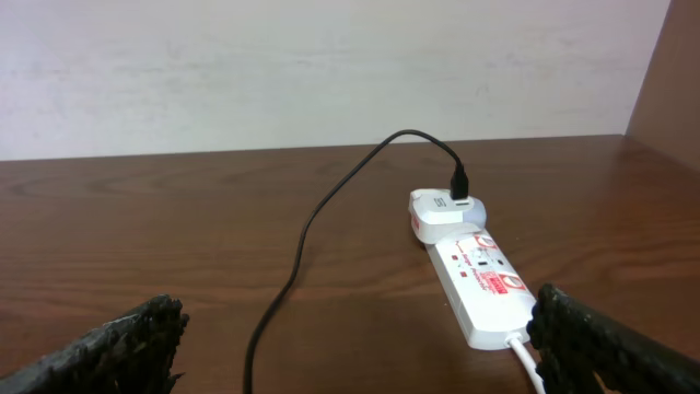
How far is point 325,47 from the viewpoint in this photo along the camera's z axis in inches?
21.23

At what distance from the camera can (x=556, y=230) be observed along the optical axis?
399 mm

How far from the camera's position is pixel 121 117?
0.565 m

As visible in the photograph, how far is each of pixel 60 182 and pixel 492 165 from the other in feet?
2.126

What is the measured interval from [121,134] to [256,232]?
349mm

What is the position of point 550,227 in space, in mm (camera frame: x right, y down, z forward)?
(233, 36, 403)

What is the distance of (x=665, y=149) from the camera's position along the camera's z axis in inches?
22.23

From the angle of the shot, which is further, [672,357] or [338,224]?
[338,224]

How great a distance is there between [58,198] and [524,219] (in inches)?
23.91

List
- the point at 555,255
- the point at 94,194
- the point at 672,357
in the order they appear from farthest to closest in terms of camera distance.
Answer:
1. the point at 94,194
2. the point at 555,255
3. the point at 672,357

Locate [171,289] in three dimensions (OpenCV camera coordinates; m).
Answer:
(-0.164, 0.088, 0.330)

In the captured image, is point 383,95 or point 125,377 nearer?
point 125,377

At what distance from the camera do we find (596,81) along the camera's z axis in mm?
599

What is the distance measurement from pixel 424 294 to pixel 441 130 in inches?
15.02

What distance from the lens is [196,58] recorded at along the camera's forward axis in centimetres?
53.0

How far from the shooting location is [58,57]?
51.4cm

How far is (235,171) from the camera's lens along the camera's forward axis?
21.20 inches
